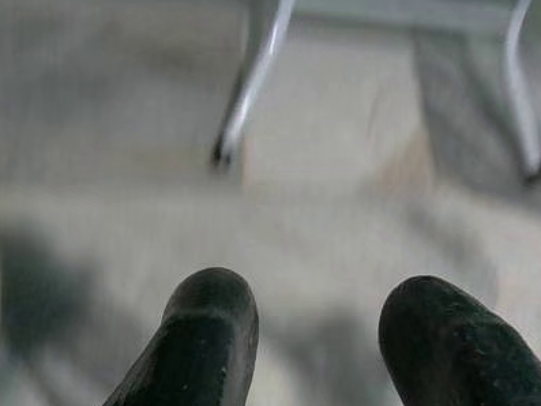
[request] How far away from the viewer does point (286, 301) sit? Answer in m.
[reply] Approx. 0.714 meters
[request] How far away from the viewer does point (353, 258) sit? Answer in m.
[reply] Approx. 0.753 meters
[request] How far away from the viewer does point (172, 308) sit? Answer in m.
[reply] Approx. 0.082 meters
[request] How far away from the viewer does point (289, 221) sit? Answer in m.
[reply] Approx. 0.762 meters
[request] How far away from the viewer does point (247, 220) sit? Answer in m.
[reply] Approx. 0.759 meters
